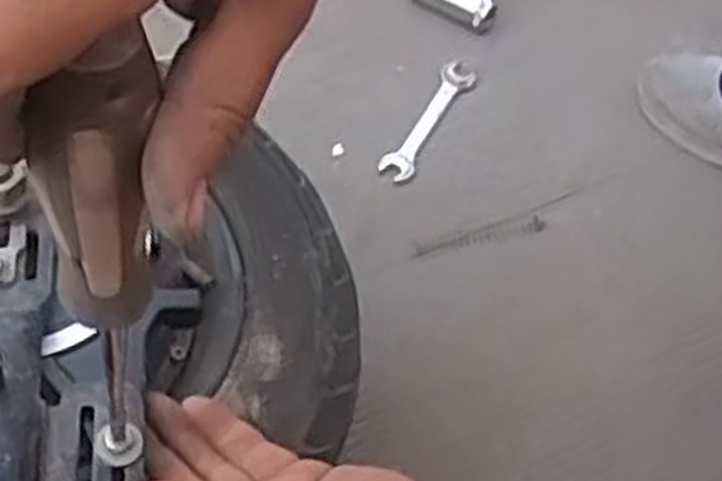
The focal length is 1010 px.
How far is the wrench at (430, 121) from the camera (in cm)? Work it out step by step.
Opposite edges: (465, 67), (391, 178)
Real span across the line of sight ≈ 10.7 cm
Apparent span = √((465 − 391)² + (178 − 67)²) = 133 px
Depth = focal length × real span ÷ apparent span = 1010 × 10.7 ÷ 133 = 81.3 cm
